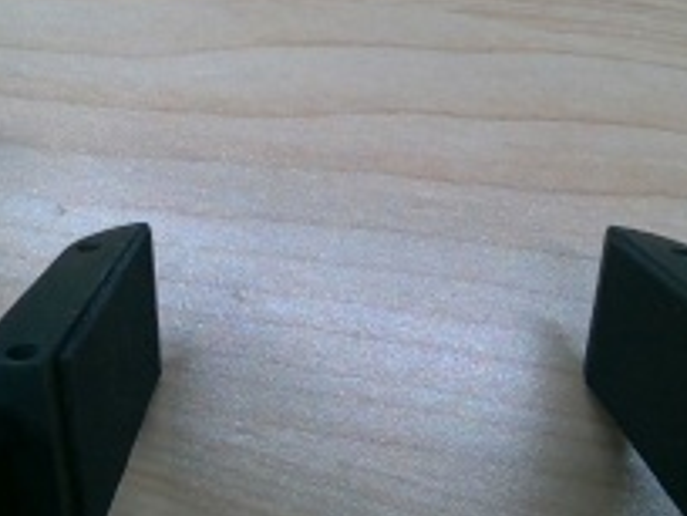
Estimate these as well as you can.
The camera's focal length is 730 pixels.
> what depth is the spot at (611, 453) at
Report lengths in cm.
It's roughly 10.4 centimetres from the lens.
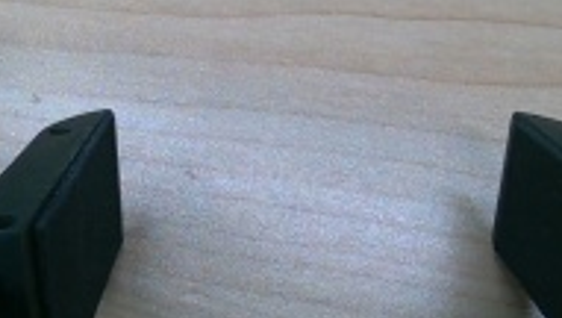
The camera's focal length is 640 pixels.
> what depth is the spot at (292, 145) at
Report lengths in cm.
It's roughly 11.6 centimetres from the lens.
